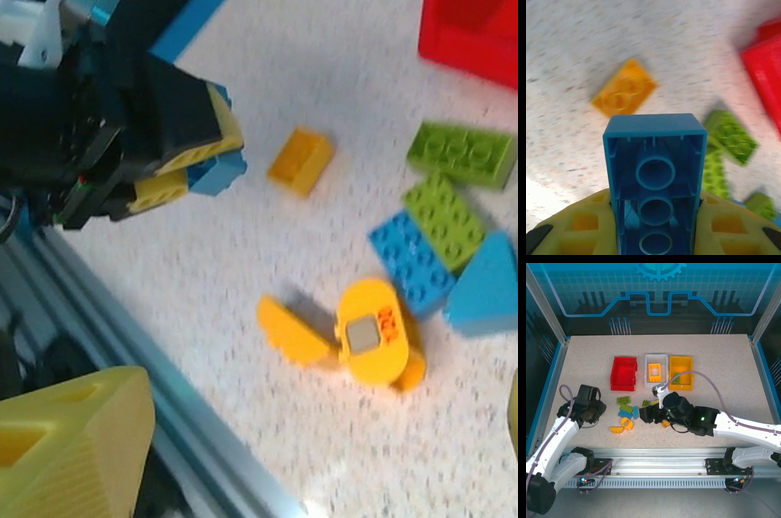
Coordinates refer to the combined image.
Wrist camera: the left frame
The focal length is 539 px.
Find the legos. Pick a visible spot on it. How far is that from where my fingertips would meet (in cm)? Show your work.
Where the fingertips would meet: at (329, 393), depth ≈ 9.3 cm
Legos: at (450, 223), depth ≈ 32.5 cm
Forward = object depth - fingertip depth = 32.5 - 9.3 = 23.2 cm
Right of the fingertips ≈ 7.7 cm
Down from the fingertips ≈ -1.7 cm
Straight-line distance = sqrt(forward^2 + right^2 + down^2) = sqrt(23.2^2 + 7.7^2 + (-1.7)^2) = 24.5 cm
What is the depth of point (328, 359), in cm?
31.6
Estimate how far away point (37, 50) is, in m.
0.269
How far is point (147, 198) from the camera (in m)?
0.292
